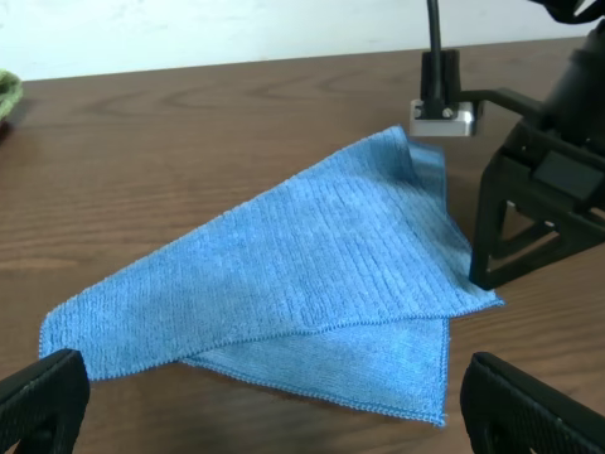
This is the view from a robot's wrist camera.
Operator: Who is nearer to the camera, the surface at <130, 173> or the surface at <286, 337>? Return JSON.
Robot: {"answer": "surface at <286, 337>"}
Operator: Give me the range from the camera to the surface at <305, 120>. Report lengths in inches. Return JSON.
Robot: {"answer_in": 18.8}
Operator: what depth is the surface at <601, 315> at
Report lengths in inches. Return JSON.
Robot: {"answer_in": 11.8}
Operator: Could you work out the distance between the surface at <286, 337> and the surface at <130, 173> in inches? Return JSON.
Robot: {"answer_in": 9.0}
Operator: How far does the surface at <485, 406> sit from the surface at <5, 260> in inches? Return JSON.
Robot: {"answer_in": 13.0}
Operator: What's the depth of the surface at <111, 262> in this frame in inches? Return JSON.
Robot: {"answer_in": 11.7}
